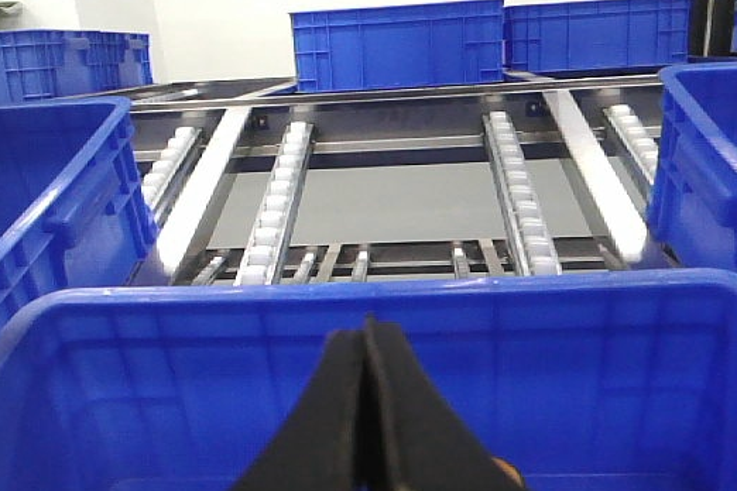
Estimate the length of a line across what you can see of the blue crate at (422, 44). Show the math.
Actual size ≈ 39.1 cm
Opposite edges: (295, 54), (502, 40)
Apparent size = √((502 - 295)² + (54 - 40)²) = 207 px
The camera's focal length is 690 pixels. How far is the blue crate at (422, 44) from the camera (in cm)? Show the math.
Depth = focal length × actual size / apparent size = 690 × 39.1 / 207 = 130.3 cm
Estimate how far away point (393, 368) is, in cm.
9.7
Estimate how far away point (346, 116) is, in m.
1.010
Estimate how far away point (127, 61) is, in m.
1.749
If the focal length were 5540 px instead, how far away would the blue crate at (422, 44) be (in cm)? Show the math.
Depth = focal length × actual size / apparent size = 5540 × 39.1 / 207 = 1046.4 cm
